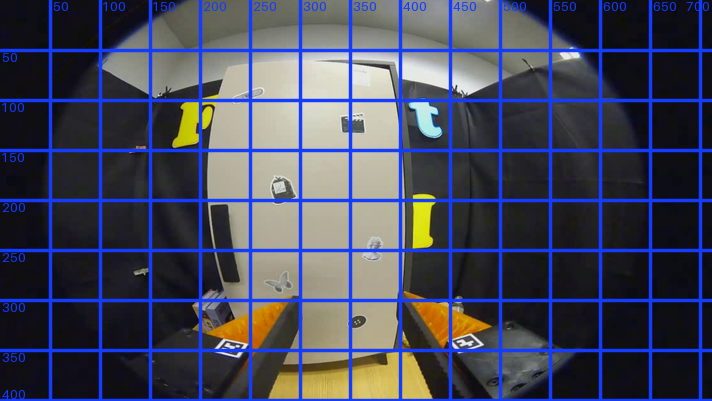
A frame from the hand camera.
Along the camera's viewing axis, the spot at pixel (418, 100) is 979 mm out.
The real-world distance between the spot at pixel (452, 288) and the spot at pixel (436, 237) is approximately 399 mm.
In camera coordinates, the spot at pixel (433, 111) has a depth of 995 mm.
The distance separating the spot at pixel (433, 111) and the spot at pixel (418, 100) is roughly 105 mm.
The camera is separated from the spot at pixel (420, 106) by 982 mm.
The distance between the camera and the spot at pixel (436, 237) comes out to 1008 mm.
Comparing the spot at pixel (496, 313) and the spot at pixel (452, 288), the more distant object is the spot at pixel (452, 288).
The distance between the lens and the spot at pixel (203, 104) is 717 mm.
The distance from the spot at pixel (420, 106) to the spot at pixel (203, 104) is 1122 mm.
